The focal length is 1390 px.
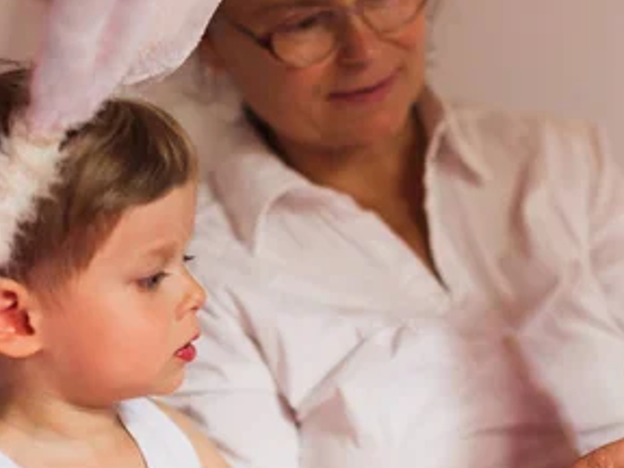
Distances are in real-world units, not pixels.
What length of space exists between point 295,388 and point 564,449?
0.89 feet

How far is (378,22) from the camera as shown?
143 centimetres

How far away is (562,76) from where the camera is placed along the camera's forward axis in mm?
2056

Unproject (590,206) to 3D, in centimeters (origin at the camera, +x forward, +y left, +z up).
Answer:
(156, -31, 3)

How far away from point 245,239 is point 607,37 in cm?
81

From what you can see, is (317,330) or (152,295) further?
(317,330)

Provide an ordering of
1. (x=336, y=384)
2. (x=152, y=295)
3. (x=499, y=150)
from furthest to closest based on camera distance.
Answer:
(x=499, y=150) > (x=336, y=384) > (x=152, y=295)

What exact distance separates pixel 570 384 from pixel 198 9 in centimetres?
57

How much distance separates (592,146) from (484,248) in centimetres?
22

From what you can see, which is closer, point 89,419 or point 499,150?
point 89,419

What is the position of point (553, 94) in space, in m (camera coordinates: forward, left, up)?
(2.06, -0.36, 0.21)

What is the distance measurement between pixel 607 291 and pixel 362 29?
1.30 feet

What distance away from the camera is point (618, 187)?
5.22 feet

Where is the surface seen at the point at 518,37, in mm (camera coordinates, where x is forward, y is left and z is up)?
(2082, -309, 293)

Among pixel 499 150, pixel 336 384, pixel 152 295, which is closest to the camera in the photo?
pixel 152 295

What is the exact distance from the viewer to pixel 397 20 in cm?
143

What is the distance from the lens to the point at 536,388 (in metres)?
1.37

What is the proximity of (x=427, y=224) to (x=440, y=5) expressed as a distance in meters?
0.48

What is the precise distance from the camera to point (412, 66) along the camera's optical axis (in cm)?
147

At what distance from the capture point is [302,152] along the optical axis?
154cm

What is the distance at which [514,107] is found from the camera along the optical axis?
2.09m

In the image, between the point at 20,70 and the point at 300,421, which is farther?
the point at 300,421

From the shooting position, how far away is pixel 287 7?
1423 millimetres
